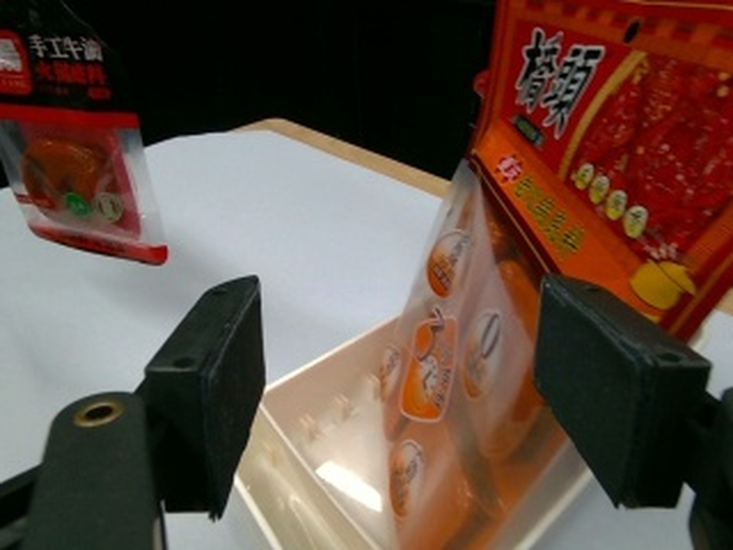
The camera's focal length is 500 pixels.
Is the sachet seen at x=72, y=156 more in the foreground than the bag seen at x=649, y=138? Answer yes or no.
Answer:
no
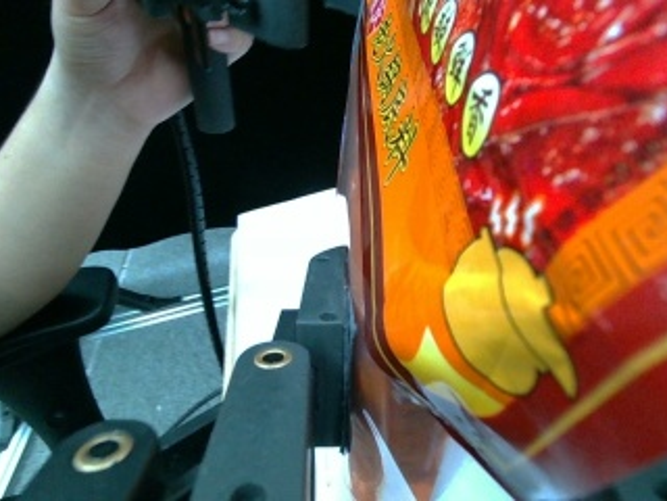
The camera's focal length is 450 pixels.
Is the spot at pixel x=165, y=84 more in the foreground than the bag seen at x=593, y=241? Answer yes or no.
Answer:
no
